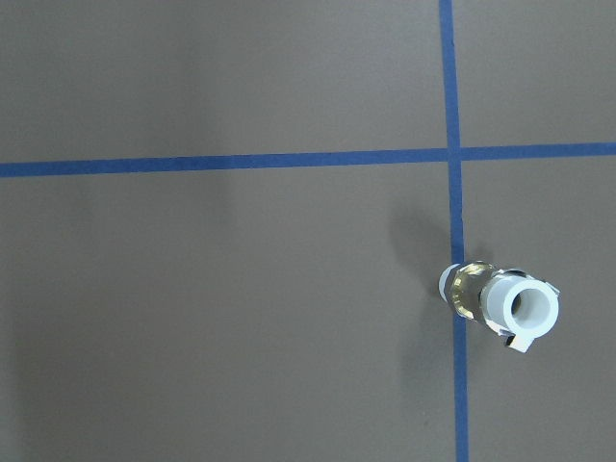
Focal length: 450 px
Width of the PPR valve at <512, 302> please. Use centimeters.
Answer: 3.9 centimetres.
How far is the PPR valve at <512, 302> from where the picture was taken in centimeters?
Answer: 27.5 centimetres.
